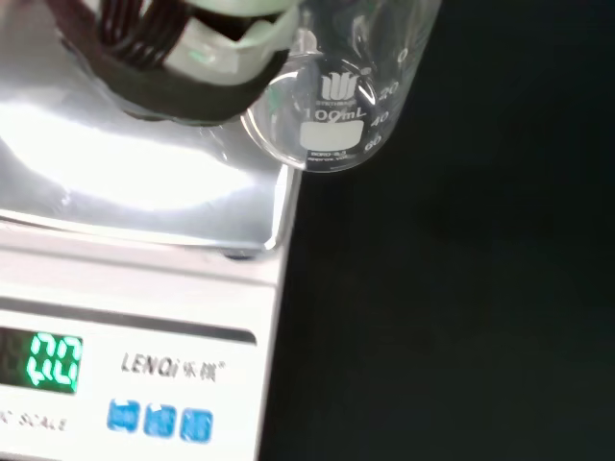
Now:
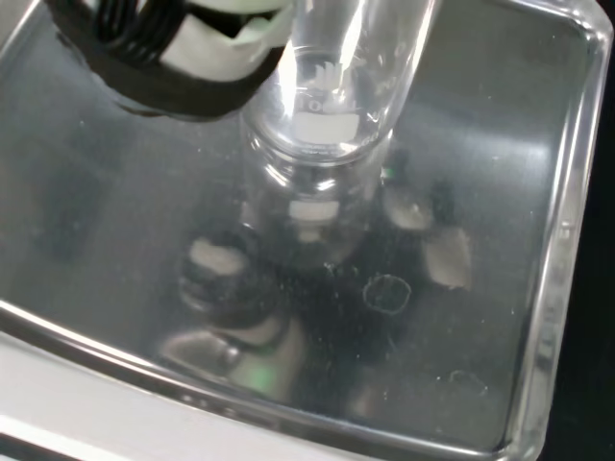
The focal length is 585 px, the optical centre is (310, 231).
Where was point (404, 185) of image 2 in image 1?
[211, 129]
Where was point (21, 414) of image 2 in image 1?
out of view
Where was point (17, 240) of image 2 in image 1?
out of view
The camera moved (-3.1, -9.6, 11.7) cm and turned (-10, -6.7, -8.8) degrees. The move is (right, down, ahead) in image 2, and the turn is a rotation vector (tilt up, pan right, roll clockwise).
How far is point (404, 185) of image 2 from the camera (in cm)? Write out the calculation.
Same point in image 1: (211, 129)
Lens distortion: small
Without the rotation = (211, 129) rotated by (10, 6.7, 8.8) degrees = (302, 12)
Disparity in y = 12 - 185 = -173 px
Pixels from centre = 12 - 231 = -219 px
Depth = (focal length · move down - pixels from centre · move ahead) / disparity = (585 · (-9.6) - (-219) · 11.7) / (-173) = (-5616 - (-2562.3)) / (-173) = -3053.7 / (-173) = 17.7 cm
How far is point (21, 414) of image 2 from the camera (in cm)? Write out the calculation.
Same point in image 1: out of view, so can't triangulate
Estimated depth ≈ 16.0 cm
